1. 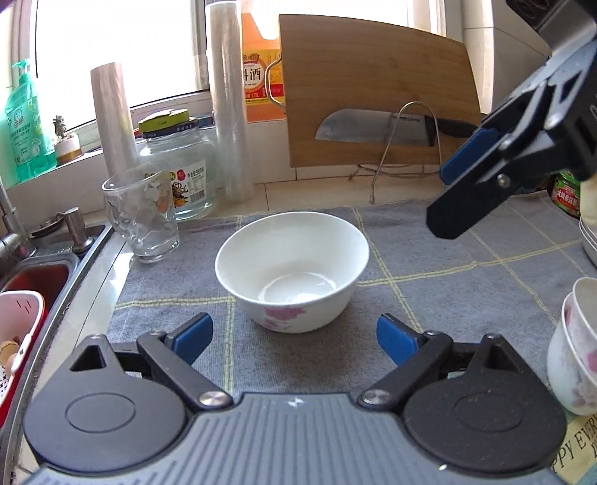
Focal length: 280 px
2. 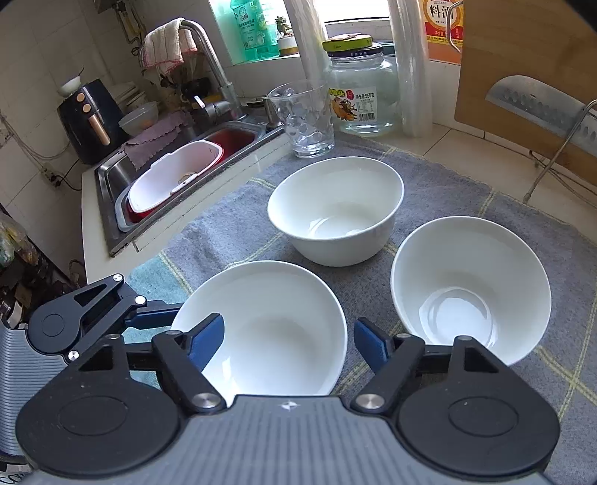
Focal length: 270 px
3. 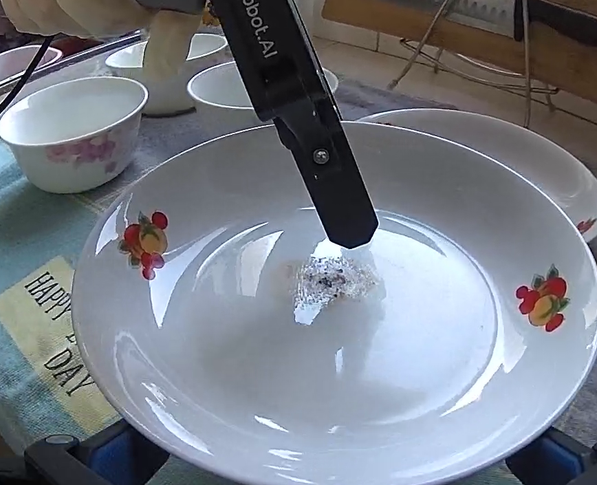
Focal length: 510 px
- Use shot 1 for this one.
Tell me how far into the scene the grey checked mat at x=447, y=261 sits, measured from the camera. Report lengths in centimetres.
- About 26.8 cm from the camera.
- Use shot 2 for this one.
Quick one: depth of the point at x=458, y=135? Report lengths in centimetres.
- Close to 33.0 cm.
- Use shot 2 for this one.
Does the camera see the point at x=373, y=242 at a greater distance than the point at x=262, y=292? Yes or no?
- Yes
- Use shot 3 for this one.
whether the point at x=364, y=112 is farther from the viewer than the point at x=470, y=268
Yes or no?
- Yes
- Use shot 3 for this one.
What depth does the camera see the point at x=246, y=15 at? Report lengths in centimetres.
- I'd estimate 12.8 cm.
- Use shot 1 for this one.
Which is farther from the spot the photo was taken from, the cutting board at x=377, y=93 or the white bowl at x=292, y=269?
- The cutting board lies farther out.
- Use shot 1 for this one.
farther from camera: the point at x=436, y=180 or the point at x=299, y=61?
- The point at x=436, y=180 is further.
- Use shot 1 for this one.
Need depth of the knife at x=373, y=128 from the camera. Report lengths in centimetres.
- Approximately 35.6 cm.
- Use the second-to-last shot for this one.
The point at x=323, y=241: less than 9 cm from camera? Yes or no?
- No
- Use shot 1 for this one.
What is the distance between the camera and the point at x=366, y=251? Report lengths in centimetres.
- Approximately 18.7 cm.
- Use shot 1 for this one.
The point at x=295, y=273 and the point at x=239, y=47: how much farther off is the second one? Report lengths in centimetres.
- 4.2 cm more distance.
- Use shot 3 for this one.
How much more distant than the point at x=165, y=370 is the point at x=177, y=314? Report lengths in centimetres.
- Roughly 2.7 cm.
